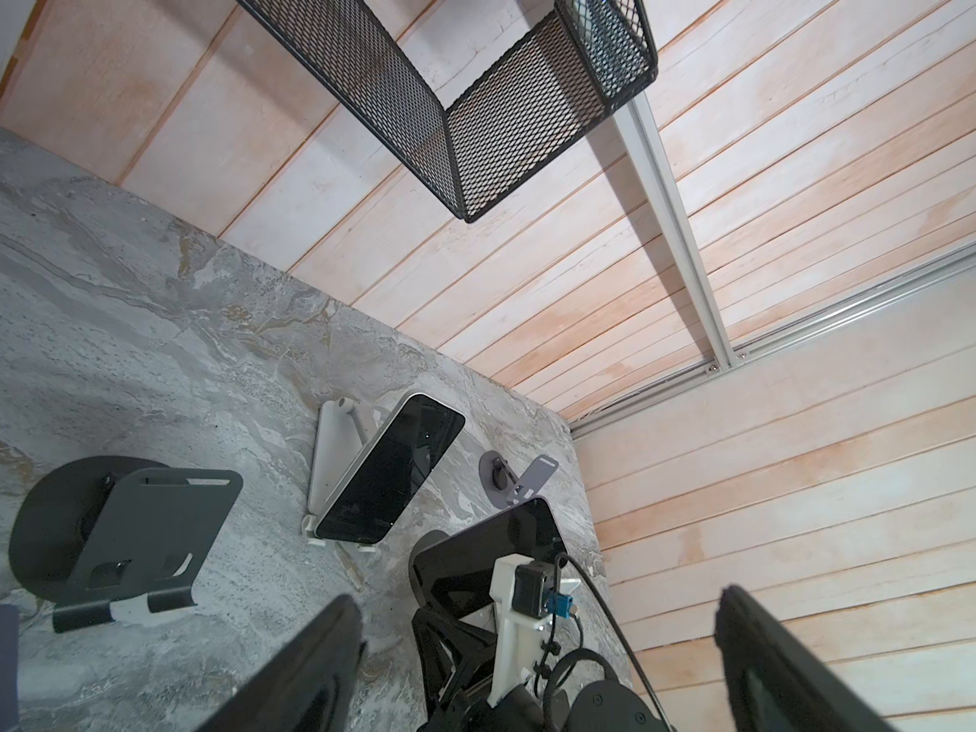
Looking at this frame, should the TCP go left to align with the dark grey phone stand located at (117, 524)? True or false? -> true
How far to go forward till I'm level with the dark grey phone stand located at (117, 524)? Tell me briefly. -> About 3.8 inches.
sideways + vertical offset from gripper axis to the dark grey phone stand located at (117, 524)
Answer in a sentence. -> Go 8.4 inches left and 2.7 inches down.
